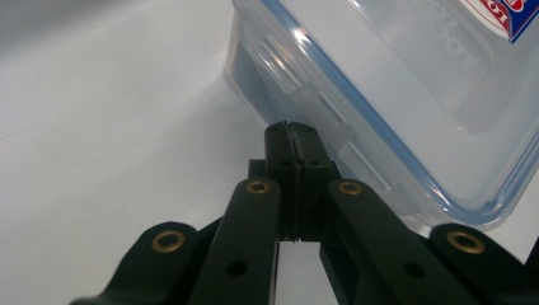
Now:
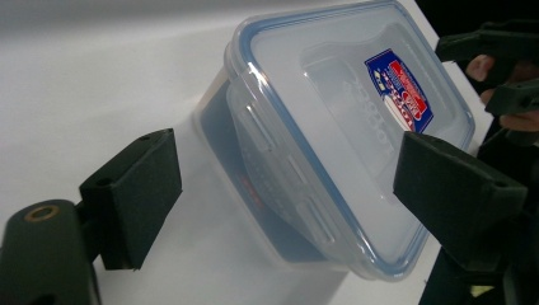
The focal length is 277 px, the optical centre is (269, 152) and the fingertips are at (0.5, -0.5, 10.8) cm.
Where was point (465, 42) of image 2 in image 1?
out of view
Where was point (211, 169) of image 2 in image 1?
[253, 123]
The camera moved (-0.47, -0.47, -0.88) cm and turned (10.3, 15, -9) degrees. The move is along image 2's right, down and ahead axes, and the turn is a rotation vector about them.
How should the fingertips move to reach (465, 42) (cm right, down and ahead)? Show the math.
In image 1: out of view, so can't triangulate
Depth ≈ 26.2 cm
Right of the camera ≈ 18.8 cm
Down from the camera ≈ -10.6 cm
Offset = (right, down, depth) − fingertips = (18.8, -10.6, 26.2) − (0.5, -0.5, 10.8) = (18.3, -10.1, 15.4) cm
Between the fingers? no
